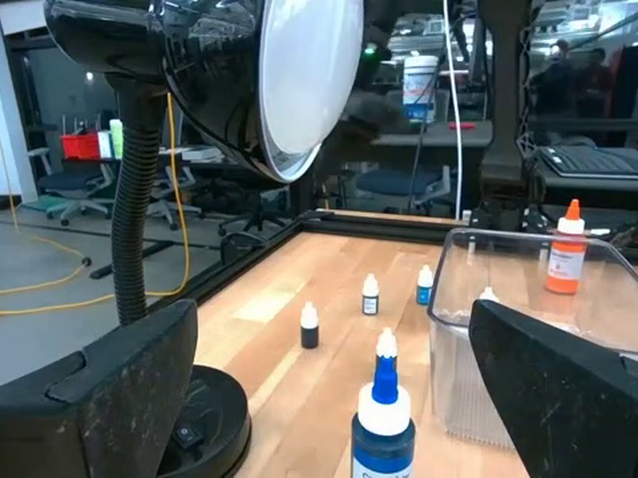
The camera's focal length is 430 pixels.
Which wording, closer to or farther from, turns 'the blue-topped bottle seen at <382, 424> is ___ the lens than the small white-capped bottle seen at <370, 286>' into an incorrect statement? farther from
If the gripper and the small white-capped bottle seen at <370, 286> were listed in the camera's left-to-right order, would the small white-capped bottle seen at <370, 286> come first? no
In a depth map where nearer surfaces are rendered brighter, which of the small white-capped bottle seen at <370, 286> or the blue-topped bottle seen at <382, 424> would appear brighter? the blue-topped bottle
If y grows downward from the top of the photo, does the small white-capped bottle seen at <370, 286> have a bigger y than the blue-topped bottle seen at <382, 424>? no
